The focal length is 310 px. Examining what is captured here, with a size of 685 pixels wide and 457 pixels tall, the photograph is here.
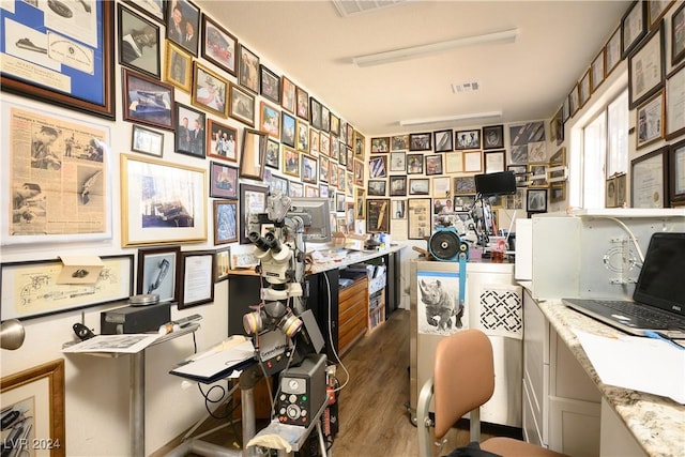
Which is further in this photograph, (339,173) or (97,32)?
(339,173)

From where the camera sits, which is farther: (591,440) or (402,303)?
(402,303)

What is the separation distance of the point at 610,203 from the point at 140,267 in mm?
3322

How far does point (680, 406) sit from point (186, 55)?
8.31 feet

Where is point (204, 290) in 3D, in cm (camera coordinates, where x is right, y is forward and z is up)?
(-91, 205, -41)

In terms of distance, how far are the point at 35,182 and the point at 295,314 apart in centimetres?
121

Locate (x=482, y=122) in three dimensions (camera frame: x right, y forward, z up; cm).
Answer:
(191, 425, 145)

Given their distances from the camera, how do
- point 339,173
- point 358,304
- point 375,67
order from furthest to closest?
point 339,173
point 358,304
point 375,67

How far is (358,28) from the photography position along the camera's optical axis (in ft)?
7.31

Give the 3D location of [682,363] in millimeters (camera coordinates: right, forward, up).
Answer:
(735, 673, -292)

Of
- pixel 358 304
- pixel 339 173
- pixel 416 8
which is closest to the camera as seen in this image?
pixel 416 8

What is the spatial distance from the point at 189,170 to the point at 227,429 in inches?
65.5

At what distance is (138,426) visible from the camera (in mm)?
1461

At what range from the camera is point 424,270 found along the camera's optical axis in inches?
79.5

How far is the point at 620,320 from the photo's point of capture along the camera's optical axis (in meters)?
0.98

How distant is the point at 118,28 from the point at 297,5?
3.41 feet

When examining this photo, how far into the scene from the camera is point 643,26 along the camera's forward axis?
184 centimetres

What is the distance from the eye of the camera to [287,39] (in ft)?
7.84

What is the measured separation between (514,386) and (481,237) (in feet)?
3.72

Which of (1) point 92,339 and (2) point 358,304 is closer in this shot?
(1) point 92,339

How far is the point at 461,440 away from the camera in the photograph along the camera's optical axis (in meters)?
1.88

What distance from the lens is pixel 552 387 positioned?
1218 mm

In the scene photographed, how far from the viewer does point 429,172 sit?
15.4 ft
